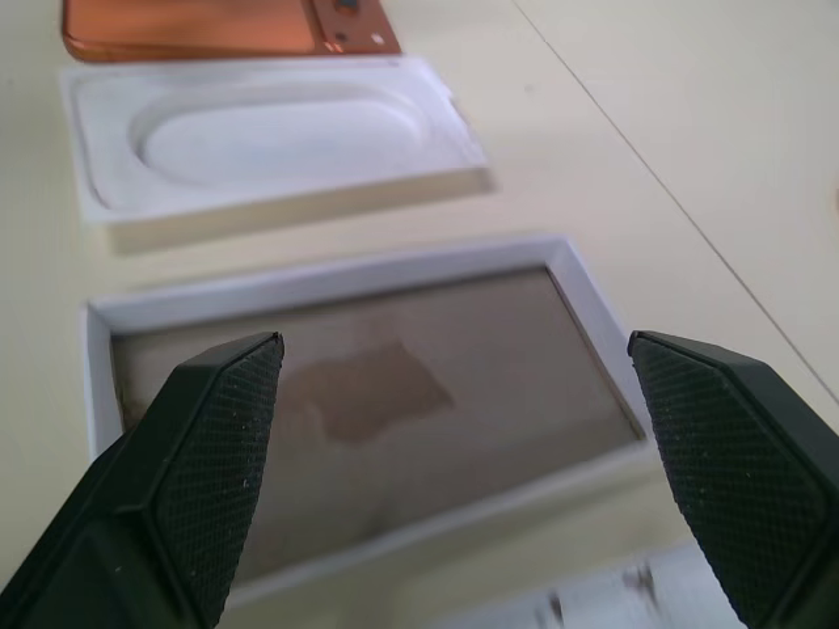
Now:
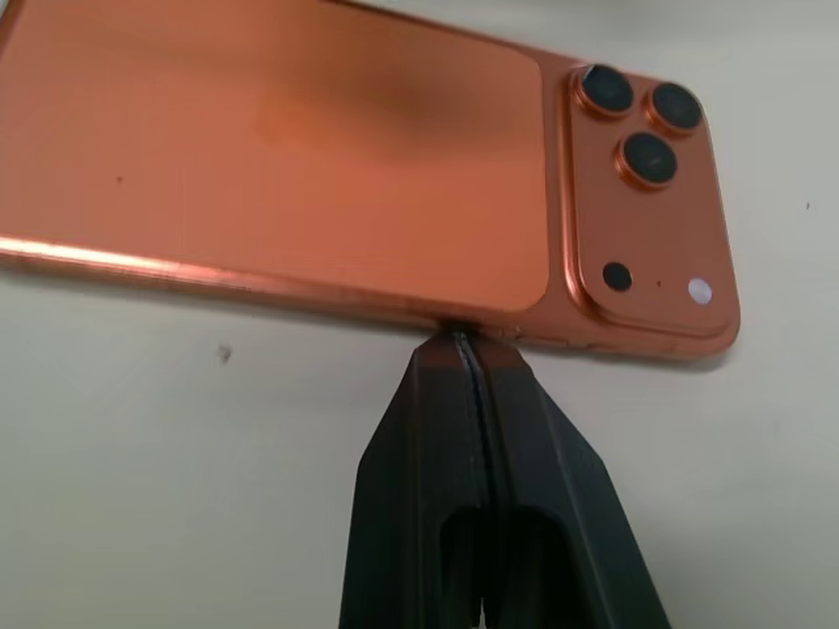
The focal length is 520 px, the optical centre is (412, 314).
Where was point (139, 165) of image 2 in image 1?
[135, 25]
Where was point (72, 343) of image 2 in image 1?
[128, 82]
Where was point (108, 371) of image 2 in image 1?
[144, 90]
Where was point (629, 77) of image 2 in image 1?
out of view
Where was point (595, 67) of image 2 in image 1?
out of view
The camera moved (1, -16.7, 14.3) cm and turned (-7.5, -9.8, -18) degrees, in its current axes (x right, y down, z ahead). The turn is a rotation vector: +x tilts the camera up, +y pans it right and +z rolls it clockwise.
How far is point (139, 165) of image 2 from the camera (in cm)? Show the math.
In image 1: (135, 25)
Lens distortion: small
Corrected for the turn = (135, 25) rotated by (7.5, 9.8, 18) degrees = (333, -112)
Parallax in y = -112 - 165 = -277 px
Pixels from centre = -112 - 314 = -426 px
Depth = (focal length * move down - pixels from centre * move ahead) / parallax = (520 * (-16.7) - (-426) * 14.3) / (-277) = (-8684 - (-6091.8)) / (-277) = -2592.2 / (-277) = 9.4 cm
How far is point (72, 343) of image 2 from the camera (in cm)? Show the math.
In image 1: (128, 82)
Lens distortion: small
Corrected for the turn = (128, 82) rotated by (7.5, 9.8, 18) degrees = (311, -52)
Parallax in y = -52 - 343 = -395 px
Pixels from centre = -52 - 314 = -366 px
Depth = (focal length * move down - pixels from centre * move ahead) / parallax = (520 * (-16.7) - (-366) * 14.3) / (-395) = (-8684 - (-5233.8)) / (-395) = -3450.2 / (-395) = 8.7 cm
